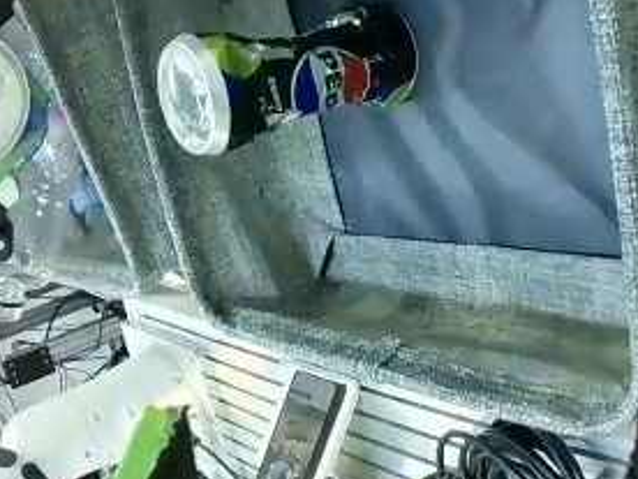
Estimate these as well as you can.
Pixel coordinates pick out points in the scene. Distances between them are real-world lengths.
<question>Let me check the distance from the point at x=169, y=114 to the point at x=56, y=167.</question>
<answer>approximately 41.5 cm</answer>
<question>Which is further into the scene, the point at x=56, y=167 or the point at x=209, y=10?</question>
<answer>the point at x=56, y=167</answer>
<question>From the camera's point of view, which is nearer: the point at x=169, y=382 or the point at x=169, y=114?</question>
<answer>the point at x=169, y=114</answer>
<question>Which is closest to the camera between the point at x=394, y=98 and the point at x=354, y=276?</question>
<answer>the point at x=394, y=98</answer>
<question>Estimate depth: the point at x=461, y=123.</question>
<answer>approximately 36.9 cm</answer>
